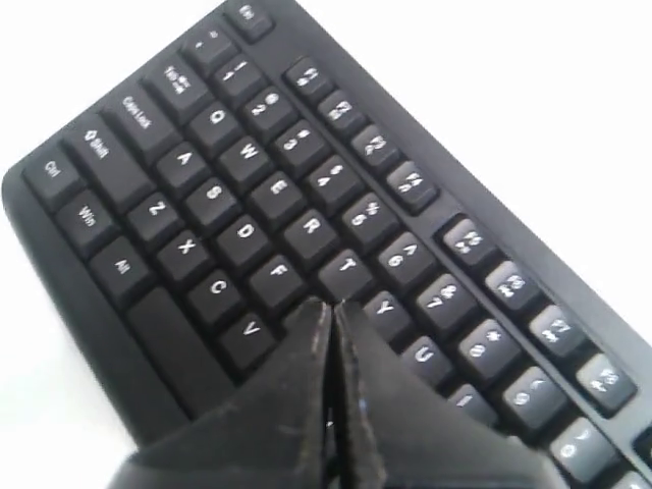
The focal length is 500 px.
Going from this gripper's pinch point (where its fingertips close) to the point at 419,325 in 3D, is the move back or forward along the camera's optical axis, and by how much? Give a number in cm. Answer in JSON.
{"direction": "forward", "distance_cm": 4.3}

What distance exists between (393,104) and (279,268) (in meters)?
0.07

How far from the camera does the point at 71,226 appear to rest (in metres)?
0.18

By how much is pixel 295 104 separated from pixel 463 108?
67 millimetres

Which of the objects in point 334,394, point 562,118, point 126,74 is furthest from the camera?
point 126,74

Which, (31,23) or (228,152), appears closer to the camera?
(228,152)

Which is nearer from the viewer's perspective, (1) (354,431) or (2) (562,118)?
(1) (354,431)

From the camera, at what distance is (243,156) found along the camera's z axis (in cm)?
18.3

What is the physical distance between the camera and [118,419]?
17.7cm

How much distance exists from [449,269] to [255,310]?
6.6 cm

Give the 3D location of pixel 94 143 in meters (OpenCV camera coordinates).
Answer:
(-0.087, -0.031, 0.191)

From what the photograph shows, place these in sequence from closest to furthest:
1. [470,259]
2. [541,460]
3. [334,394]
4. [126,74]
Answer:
[541,460], [334,394], [470,259], [126,74]

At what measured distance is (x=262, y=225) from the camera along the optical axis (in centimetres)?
17.7

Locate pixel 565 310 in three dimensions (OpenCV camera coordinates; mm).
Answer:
(76, 27, 159)

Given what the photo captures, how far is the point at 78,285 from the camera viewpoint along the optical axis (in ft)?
0.59

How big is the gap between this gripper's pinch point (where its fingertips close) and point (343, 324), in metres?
0.02

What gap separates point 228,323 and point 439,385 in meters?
0.07

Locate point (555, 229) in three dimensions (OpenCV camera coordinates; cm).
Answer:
(8.4, 0.2, 18.4)

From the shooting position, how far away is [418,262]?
0.17 m

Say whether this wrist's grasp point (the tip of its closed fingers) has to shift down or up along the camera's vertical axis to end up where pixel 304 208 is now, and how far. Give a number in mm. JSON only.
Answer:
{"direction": "up", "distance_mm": 40}

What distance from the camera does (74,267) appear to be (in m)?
0.18

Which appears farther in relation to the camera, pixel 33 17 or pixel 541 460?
pixel 33 17

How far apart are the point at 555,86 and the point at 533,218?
2.23 inches

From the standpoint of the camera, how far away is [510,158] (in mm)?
193

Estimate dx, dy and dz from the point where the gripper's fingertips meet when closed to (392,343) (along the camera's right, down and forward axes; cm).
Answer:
(2.0, 0.4, 4.1)

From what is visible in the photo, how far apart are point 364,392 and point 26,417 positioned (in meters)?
0.16

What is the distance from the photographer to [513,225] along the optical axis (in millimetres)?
170
